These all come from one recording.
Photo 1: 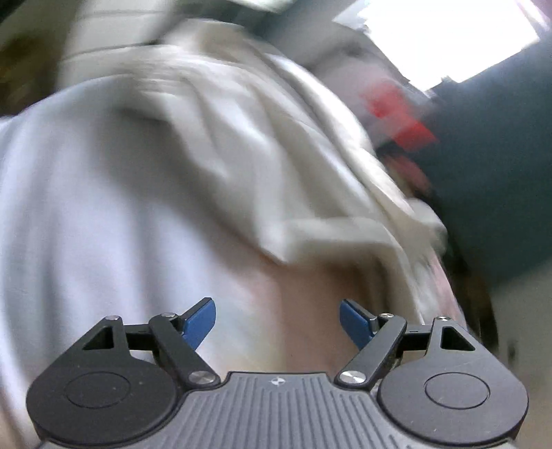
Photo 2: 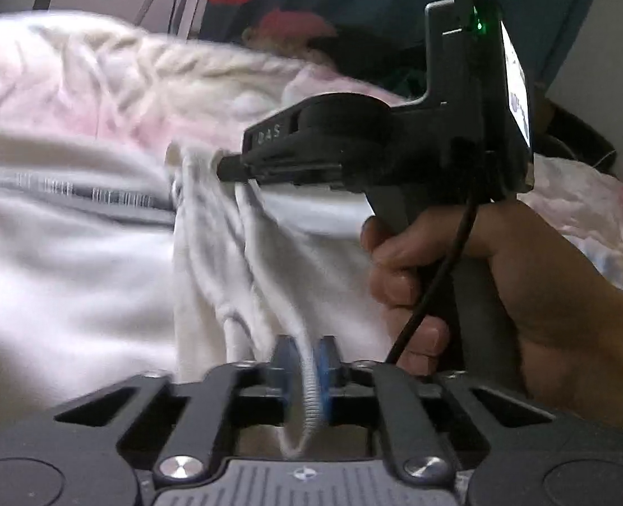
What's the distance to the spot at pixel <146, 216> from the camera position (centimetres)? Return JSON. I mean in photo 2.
{"answer_cm": 24.9}
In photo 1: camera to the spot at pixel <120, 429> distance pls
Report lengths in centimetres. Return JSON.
{"answer_cm": 3.5}
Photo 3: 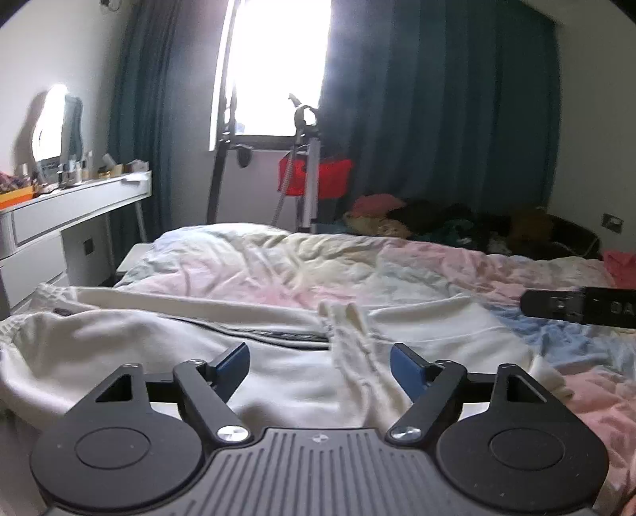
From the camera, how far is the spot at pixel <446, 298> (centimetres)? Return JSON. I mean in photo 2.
{"answer_cm": 19.4}
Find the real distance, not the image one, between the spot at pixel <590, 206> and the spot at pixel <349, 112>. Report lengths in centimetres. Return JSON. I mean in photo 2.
{"answer_cm": 73.6}
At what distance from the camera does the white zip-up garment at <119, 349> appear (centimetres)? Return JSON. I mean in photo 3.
{"answer_cm": 24.9}
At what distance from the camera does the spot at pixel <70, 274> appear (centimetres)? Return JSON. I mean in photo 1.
{"answer_cm": 10.2}
